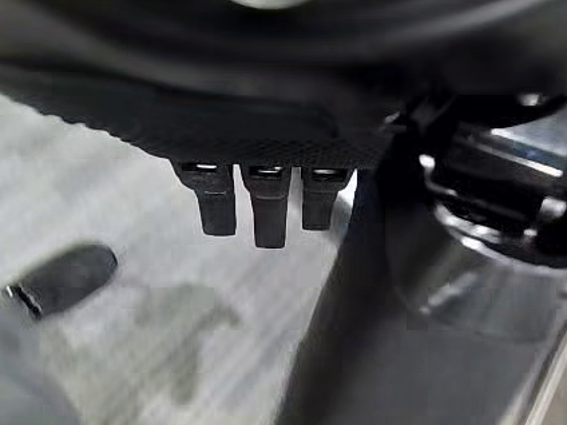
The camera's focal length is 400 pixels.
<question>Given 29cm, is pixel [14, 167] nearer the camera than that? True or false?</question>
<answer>false</answer>
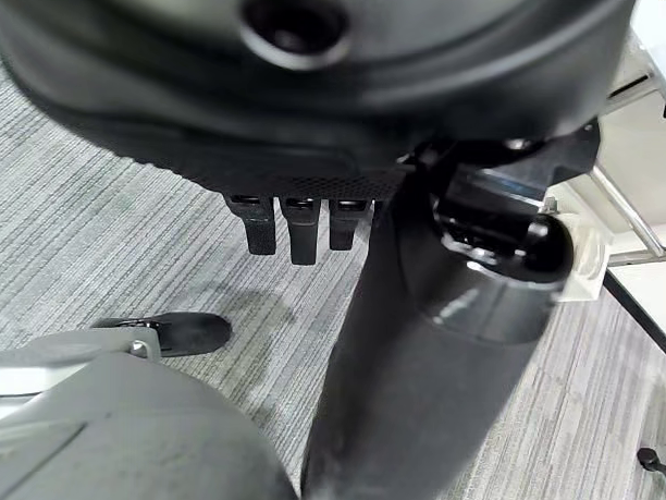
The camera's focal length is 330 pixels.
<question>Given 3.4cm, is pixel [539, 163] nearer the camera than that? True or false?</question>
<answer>false</answer>
